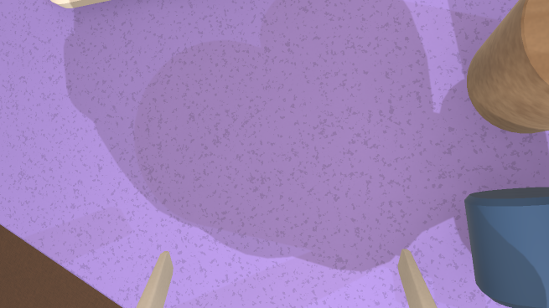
The lateral offset of the charger near (539, 255) from the gripper fingertips is 63 millimetres right.
To be in line with the point at (347, 128), the fingertips should slide 23 millimetres right.
The axial distance from the jaws to the point at (237, 51) is 65 millimetres.
The left/right displacement of the point at (237, 51) relative to the tool tip is 19 millimetres left.
Projected onto the approach axis, the distance from the fingertips to the point at (347, 128) comes to 36 millimetres.
The charger near (539, 255) sits 95 millimetres from the camera.
